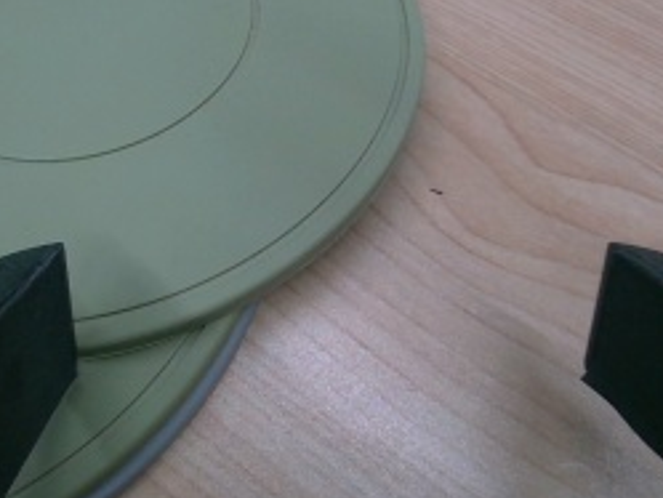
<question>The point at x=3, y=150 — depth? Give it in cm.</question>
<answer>9.9 centimetres</answer>
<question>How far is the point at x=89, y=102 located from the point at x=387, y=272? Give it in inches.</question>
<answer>2.7 inches</answer>
